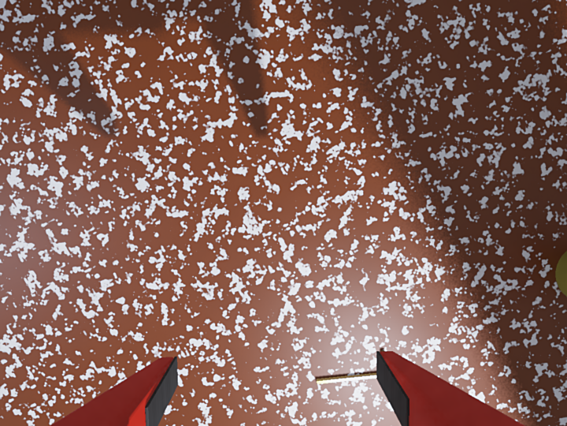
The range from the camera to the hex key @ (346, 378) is twenty-five centimetres.
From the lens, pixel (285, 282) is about twenty-five centimetres away.
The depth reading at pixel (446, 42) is twenty-four centimetres.
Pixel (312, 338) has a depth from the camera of twenty-five centimetres.
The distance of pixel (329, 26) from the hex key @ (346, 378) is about twenty-five centimetres.
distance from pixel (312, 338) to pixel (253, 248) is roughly eight centimetres
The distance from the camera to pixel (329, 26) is twenty-four centimetres.
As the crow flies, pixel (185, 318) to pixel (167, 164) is eleven centimetres.
